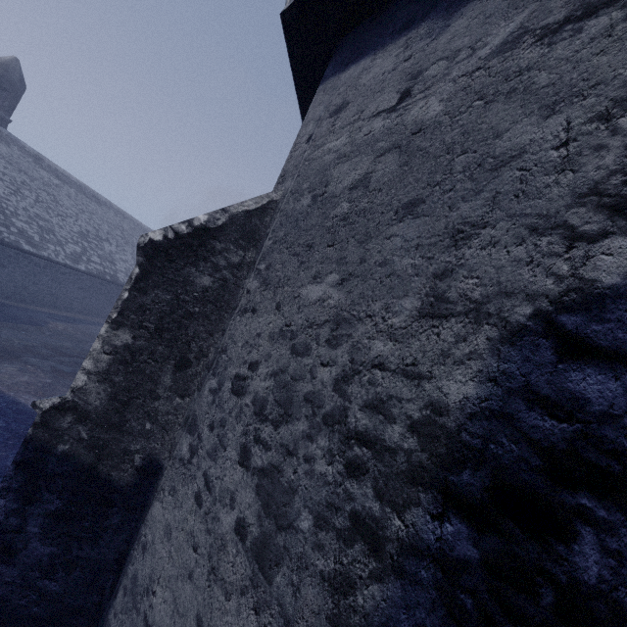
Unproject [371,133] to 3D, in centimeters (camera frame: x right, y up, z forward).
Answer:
(50, 153, 267)

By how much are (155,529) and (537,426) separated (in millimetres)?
3150

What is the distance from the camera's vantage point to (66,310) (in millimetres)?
20266

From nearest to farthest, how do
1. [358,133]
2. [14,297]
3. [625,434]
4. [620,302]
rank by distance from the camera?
[625,434], [620,302], [358,133], [14,297]

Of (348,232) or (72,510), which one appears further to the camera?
(72,510)

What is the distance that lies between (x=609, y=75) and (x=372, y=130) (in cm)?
156

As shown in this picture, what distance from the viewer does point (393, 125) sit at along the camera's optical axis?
2.49m

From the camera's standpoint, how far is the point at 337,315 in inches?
84.7

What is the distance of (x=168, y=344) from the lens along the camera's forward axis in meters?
3.19

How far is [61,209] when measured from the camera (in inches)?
831

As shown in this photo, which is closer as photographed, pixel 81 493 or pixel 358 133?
pixel 358 133

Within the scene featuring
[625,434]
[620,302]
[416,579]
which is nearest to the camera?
[625,434]

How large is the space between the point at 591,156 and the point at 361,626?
89.9 inches

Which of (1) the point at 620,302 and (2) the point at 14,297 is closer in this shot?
(1) the point at 620,302

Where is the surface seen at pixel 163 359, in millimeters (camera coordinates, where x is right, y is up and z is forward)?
(-1524, -462, 3178)

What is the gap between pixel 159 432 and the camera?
314 cm

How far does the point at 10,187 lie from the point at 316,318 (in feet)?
79.3

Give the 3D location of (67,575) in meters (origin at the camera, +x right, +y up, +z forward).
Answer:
(-2.31, -2.46, 2.95)

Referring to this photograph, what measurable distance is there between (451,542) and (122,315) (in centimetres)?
323

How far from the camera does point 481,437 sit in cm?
129

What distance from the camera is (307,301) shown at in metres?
2.45

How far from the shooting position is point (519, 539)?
1100mm

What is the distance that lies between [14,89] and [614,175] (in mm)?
29342
